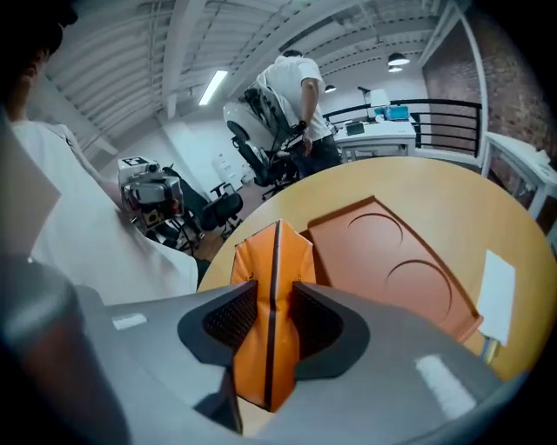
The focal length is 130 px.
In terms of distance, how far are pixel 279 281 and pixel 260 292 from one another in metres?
0.020

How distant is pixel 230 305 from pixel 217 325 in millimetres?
15

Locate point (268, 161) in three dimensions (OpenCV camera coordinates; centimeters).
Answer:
(-14.9, -86.3, 181.1)

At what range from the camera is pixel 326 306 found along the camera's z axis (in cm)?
6.8

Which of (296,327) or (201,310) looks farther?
(296,327)

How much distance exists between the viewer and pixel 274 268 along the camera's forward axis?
0.110 metres

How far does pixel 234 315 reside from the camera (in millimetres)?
78

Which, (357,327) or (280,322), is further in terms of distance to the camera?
(280,322)

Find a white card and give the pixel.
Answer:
[498,291]

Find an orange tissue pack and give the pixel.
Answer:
(268, 262)

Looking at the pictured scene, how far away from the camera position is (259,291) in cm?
10.6

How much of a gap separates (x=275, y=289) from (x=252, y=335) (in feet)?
0.162

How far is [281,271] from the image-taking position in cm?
10.9

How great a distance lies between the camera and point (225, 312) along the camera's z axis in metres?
0.070

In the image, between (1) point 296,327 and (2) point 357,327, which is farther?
(1) point 296,327

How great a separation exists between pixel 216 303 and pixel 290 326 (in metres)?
0.071

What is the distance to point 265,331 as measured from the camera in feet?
0.308

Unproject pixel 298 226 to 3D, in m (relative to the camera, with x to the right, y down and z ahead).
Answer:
(0.057, 0.018, 0.384)

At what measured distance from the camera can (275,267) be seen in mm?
110
